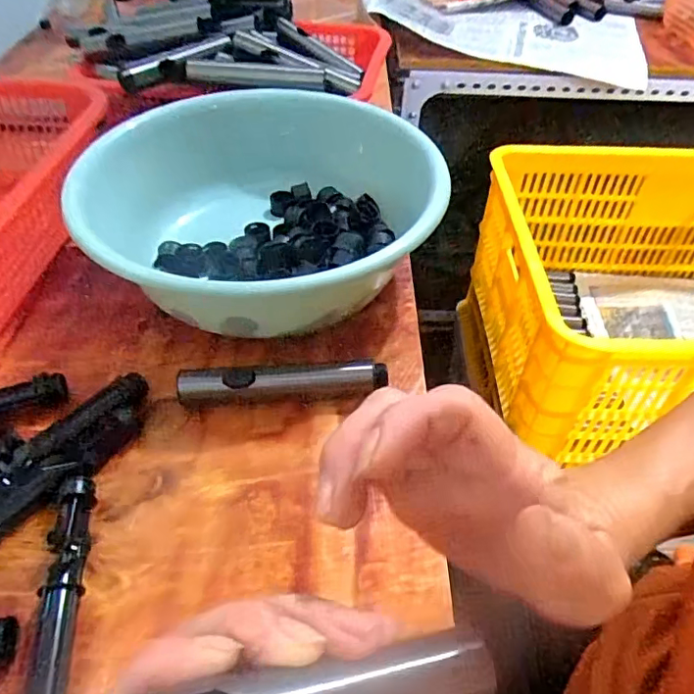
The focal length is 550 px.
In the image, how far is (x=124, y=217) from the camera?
1.668 ft

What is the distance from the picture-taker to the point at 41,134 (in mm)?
577

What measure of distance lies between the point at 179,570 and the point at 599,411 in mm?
486

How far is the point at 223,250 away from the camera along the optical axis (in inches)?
19.36

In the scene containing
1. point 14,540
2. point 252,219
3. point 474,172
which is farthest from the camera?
point 474,172

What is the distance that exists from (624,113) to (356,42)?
0.53 metres

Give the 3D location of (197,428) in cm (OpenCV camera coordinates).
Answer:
(-10.7, 5.8, 39.2)

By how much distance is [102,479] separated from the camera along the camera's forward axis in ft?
1.18

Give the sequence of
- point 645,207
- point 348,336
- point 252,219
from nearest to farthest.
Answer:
point 348,336 < point 252,219 < point 645,207

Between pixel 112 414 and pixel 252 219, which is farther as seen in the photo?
pixel 252 219

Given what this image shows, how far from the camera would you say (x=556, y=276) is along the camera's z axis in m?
0.93

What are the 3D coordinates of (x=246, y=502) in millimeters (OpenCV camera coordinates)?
(-65, 100, 354)

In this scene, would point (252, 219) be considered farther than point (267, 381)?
Yes

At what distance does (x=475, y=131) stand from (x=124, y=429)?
0.82 meters

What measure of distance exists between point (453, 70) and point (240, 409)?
2.480ft

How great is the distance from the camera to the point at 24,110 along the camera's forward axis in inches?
22.16

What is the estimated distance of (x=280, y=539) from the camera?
0.34m

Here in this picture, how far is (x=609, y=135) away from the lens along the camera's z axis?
992 millimetres

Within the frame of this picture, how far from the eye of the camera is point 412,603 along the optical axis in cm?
31.5

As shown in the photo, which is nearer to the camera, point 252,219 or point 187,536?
point 187,536

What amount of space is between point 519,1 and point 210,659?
3.956 ft

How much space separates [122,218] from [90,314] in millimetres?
96

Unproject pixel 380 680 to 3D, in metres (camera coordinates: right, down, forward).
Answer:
(0.010, 0.100, 0.165)
